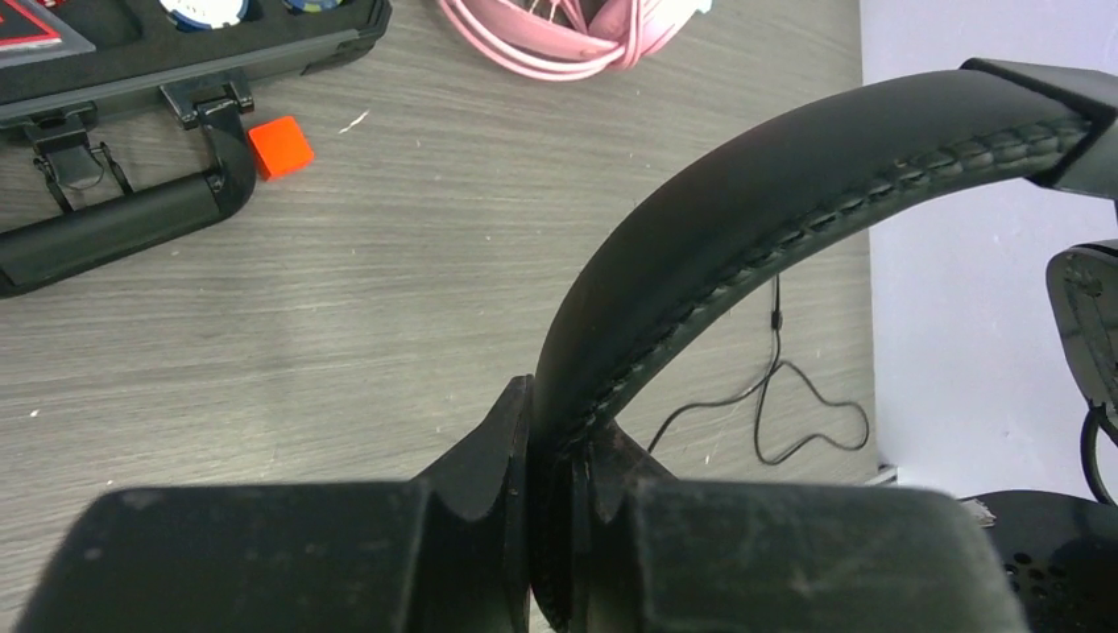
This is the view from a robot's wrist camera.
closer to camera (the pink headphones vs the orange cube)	orange cube
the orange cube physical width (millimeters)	28
